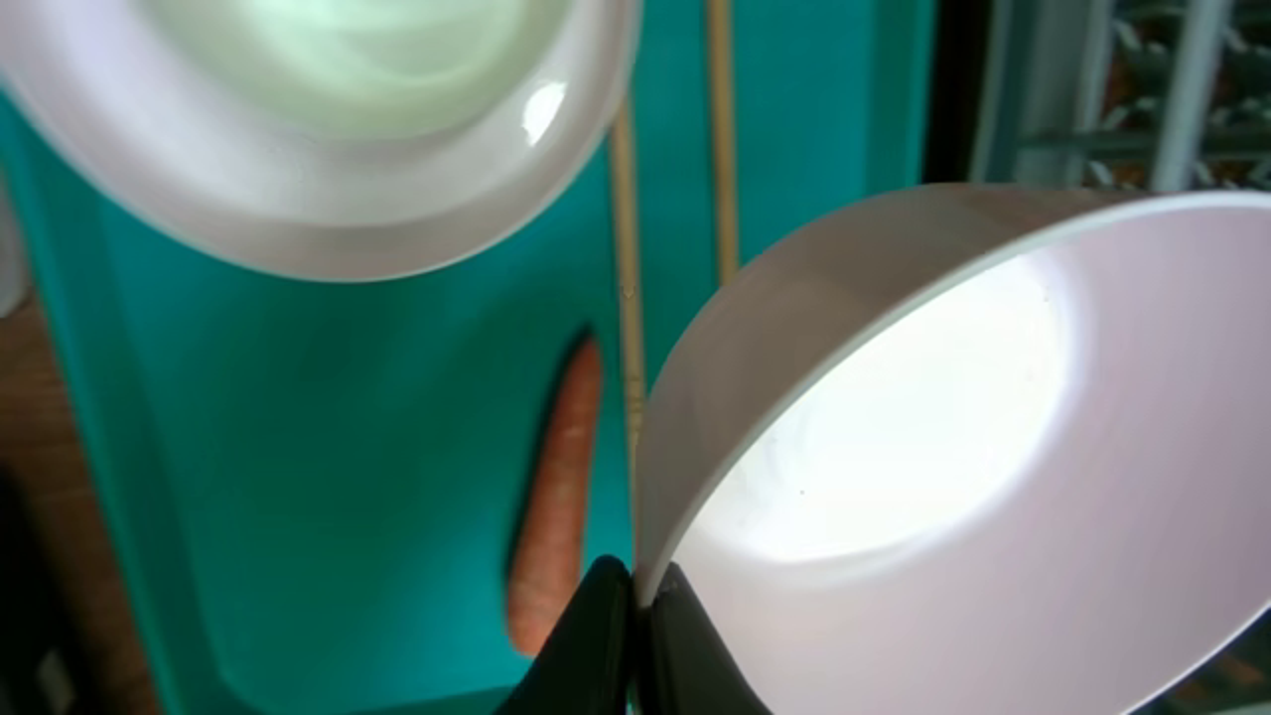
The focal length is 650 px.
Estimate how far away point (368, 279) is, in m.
0.209
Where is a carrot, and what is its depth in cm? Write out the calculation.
Location: (549, 545)
Opposite edges: (529, 654), (592, 338)
Apparent size = sqrt((592 - 529)^2 + (654 - 338)^2) = 322 px
Physical size ≈ 12.7 cm
Distance = focal length * physical size / apparent size = 650 * 12.7 / 322 = 25.6 cm
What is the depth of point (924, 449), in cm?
13.7
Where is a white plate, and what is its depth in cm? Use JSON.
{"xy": [314, 209], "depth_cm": 21.6}
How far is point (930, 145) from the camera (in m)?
0.254
